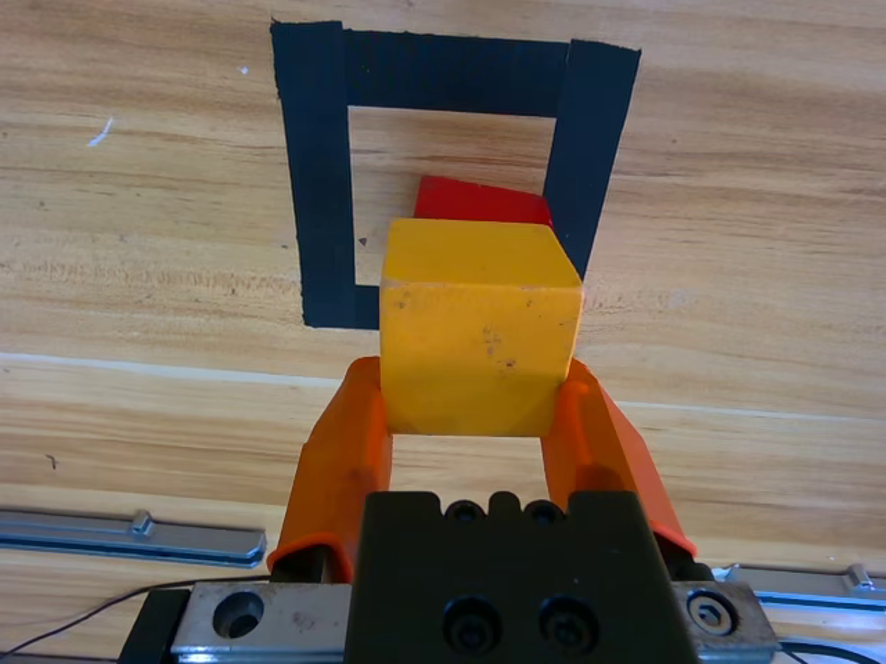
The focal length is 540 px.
Query: Do you know how wide the yellow cube located at <481, 296> is? [millimeters]
Result: 43
Query: From this vantage point, how far off is the yellow cube located at <481, 296>? [millimeters]
Result: 115
